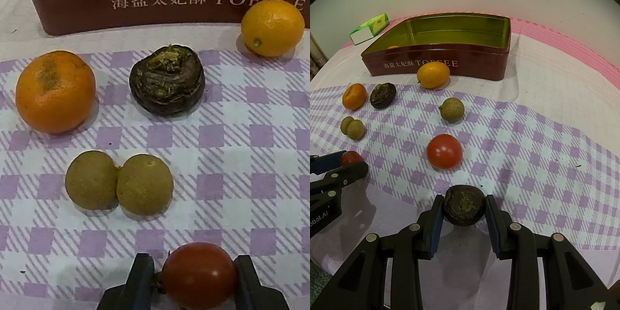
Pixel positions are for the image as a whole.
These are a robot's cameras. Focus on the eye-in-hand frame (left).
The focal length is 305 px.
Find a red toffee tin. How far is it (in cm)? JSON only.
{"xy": [141, 4], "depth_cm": 15.7}
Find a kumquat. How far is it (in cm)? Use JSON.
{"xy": [273, 27], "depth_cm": 14.6}
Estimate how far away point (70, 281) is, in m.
0.121
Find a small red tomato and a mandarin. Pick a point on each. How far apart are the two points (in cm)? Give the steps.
Small red tomato: pixel (199, 275), depth ≈ 10.3 cm
Mandarin: pixel (54, 90), depth ≈ 12.0 cm
Difference across the image ≈ 9.7 cm
Depth difference = 12.0 - 10.3 = 1.7 cm
Distance = √(difference across the image² + depth difference²) = √(9.7² + 1.7²) = 9.8 cm
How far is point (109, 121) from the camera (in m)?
0.149
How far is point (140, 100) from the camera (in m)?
0.142
